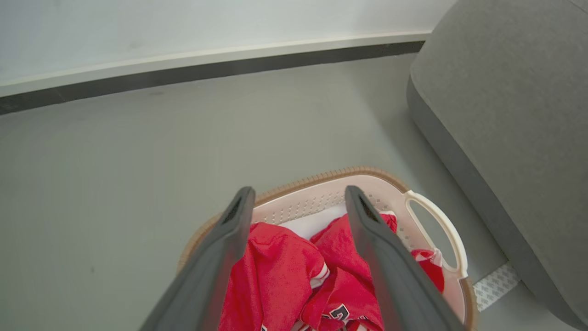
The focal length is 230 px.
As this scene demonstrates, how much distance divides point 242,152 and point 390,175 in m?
0.290

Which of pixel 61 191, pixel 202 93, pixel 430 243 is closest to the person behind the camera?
pixel 430 243

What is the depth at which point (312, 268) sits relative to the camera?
0.220 metres

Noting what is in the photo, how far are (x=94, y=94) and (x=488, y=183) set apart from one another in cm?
78.9

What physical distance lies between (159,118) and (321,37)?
0.425 meters

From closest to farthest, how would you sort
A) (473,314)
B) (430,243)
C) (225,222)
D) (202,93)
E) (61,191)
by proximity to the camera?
(225,222)
(473,314)
(430,243)
(61,191)
(202,93)

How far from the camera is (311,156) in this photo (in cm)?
47.4

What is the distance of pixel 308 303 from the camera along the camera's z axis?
21.4 centimetres

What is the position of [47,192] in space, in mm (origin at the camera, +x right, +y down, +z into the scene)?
(-437, 30, 372)

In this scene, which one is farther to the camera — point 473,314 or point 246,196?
point 473,314

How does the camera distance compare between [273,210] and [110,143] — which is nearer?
[273,210]

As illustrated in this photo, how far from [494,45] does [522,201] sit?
0.232 m

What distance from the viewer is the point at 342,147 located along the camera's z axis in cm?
49.6

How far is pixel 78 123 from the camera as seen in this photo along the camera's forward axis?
44.2 cm

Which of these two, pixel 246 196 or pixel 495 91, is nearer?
pixel 246 196

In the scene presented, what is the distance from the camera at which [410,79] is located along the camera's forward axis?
0.463 m

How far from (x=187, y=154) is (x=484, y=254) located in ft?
1.998

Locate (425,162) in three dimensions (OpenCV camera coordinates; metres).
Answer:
(0.296, -0.029, 0.500)

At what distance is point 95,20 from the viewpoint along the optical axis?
364mm

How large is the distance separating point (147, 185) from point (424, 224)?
53.0 centimetres

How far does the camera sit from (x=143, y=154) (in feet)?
1.412

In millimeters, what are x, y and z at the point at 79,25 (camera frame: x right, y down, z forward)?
(-372, -259, 360)

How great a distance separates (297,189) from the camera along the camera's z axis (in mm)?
279
